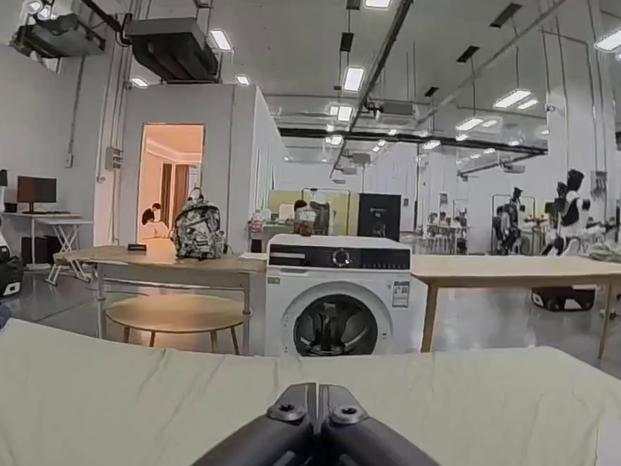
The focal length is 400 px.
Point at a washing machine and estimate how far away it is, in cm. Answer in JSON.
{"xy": [336, 292], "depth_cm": 159.4}
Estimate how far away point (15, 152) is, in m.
4.674
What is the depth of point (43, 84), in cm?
517.7
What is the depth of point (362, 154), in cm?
852.6
